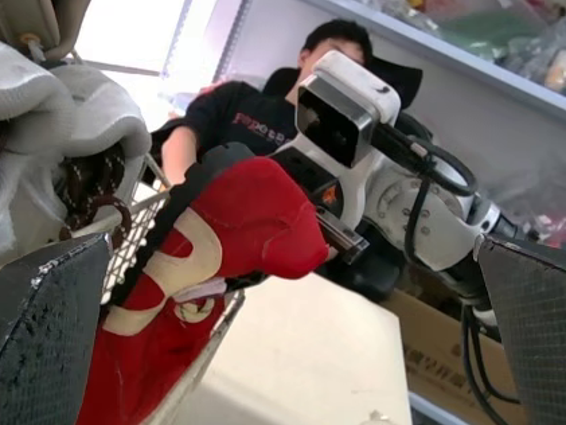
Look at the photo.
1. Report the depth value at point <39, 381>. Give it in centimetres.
6.7 cm
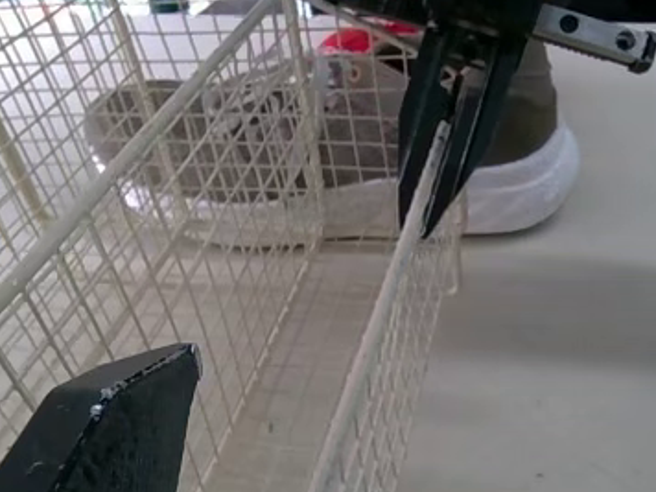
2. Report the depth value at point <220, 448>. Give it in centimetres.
28.4 cm
